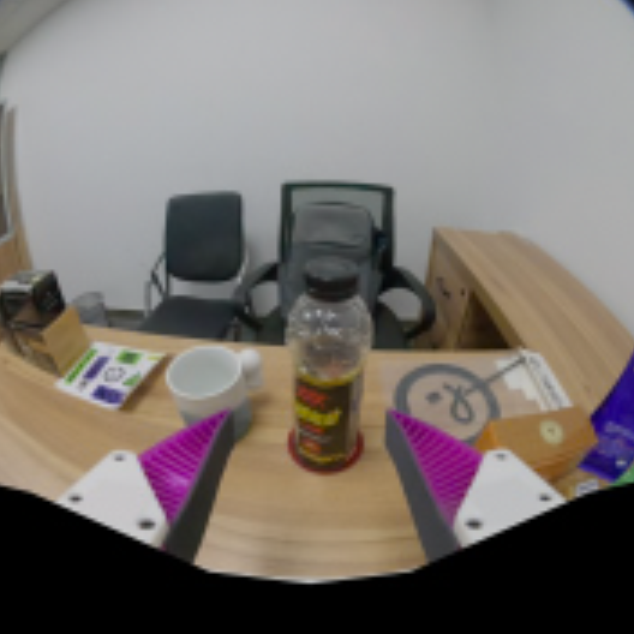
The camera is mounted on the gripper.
measured distance the wooden desk at 268,516 to the pale cup at 207,372 - 19.1 centimeters
the wooden cabinet at 520,286 distance from lens - 72.5 centimeters
straight-line distance the wooden cabinet at 520,286 to pixel 228,264 - 111.4 centimeters
foreground pick, the pale cup at 207,372 vs the wooden desk at 268,516 - the wooden desk
